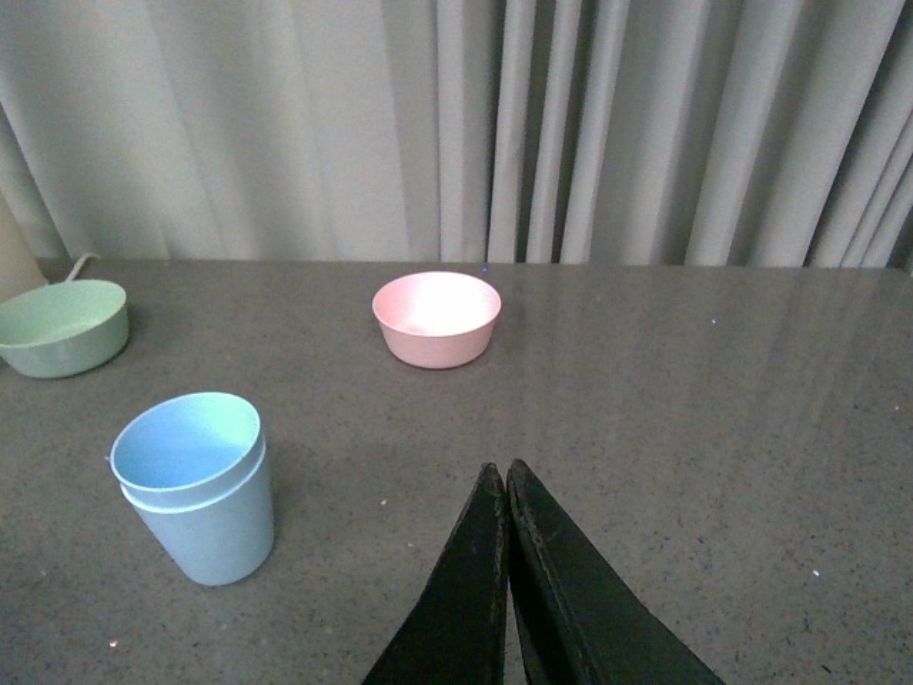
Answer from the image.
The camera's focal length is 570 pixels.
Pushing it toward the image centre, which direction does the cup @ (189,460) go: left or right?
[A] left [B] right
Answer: B
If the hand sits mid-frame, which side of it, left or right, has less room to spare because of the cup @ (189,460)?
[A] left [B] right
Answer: A
